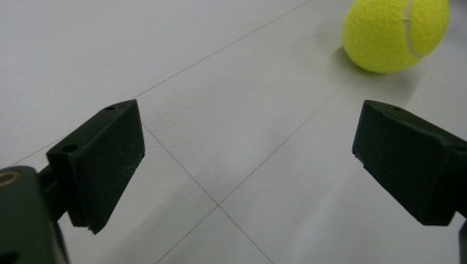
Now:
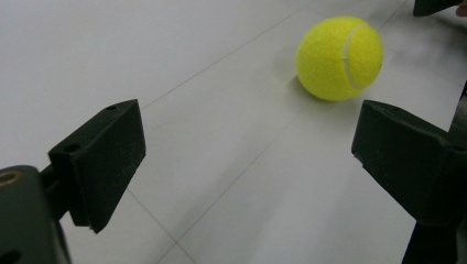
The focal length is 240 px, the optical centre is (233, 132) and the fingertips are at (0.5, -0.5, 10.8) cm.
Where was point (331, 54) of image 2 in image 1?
[390, 14]
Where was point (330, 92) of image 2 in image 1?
[383, 61]
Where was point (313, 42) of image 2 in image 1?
[368, 3]
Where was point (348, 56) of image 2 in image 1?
[410, 17]
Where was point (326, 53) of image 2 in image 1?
[384, 14]
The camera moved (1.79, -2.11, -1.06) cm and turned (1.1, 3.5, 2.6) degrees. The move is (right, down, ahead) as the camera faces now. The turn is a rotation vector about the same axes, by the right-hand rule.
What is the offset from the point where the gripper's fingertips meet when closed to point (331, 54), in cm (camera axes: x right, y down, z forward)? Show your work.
Match in image 1: (390, 14)
Lens distortion: small
With the camera's turn undone = (390, 14) rotated by (-1.1, -3.5, -2.6) degrees = (363, 17)
Disparity in y = 17 − 54 = -37 px
Pixels from centre = 17 − 132 = -115 px
Depth = (focal length × move down − pixels from centre × move ahead) / disparity = (240 × (-2.11) − (-115) × (-1.06)) / (-37) = (-506.4 − 121.9) / (-37) = -628.3 / (-37) = 17.0 cm
Right of the camera = (x − centre x) × depth / focal length = (331 − 233) × 17.0 / 240 = 6.9 cm
Down from the camera = (y − centre y) × depth / focal length = (54 − 132) × 17.0 / 240 = -5.5 cm
From the fingertips = (right, down, depth) − fingertips = (6.9, -5.5, 17.0) − (0.5, -0.5, 10.8) = (6.4, -5.0, 6.2) cm
If I closed now, would that point be between the fingertips? no
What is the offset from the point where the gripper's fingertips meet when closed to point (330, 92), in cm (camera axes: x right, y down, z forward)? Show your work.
Match in image 1: (383, 61)
Lens distortion: small
With the camera's turn undone = (383, 61) rotated by (-1.1, -3.5, -2.6) degrees = (359, 62)
Disparity in y = 62 − 92 = -30 px
Pixels from centre = 62 − 132 = -70 px
Depth = (focal length × move down − pixels from centre × move ahead) / disparity = (240 × (-2.11) − (-70) × (-1.06)) / (-30) = (-506.4 − 74.2) / (-30) = -580.6 / (-30) = 19.4 cm
Right of the camera = (x − centre x) × depth / focal length = (330 − 233) × 19.4 / 240 = 7.8 cm
Down from the camera = (y − centre y) × depth / focal length = (92 − 132) × 19.4 / 240 = -3.2 cm
From the fingertips = (right, down, depth) − fingertips = (7.8, -3.2, 19.4) − (0.5, -0.5, 10.8) = (7.3, -2.7, 8.6) cm
If I closed now, would that point be between the fingertips? no
